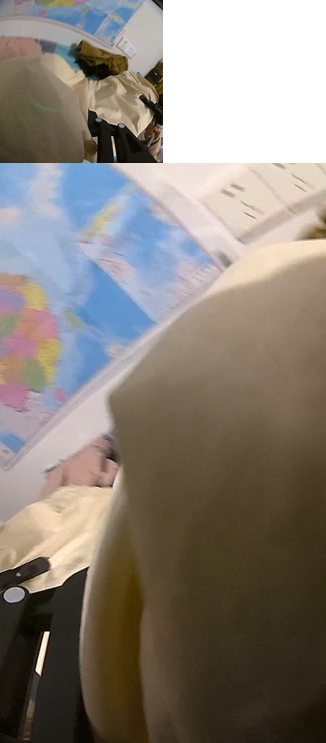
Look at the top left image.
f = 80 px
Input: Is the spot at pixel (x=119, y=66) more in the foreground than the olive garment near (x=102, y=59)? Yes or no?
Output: No
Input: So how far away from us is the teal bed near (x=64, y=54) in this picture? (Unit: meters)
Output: 0.368
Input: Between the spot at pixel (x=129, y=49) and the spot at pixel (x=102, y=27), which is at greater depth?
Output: spot at pixel (x=129, y=49)
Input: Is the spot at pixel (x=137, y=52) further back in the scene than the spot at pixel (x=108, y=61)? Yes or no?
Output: Yes
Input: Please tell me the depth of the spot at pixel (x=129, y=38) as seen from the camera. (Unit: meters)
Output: 0.386
